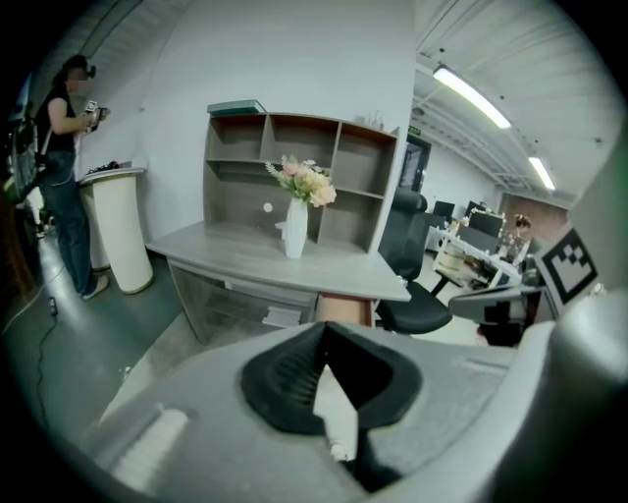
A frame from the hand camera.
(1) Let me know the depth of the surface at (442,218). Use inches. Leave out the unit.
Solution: 92.0
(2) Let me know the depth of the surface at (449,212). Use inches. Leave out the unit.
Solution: 89.1
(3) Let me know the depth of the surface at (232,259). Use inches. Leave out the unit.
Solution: 17.6
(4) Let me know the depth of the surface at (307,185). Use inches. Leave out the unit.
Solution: 16.6
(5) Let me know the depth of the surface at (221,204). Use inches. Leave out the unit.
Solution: 29.5
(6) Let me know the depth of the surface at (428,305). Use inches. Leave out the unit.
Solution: 31.3
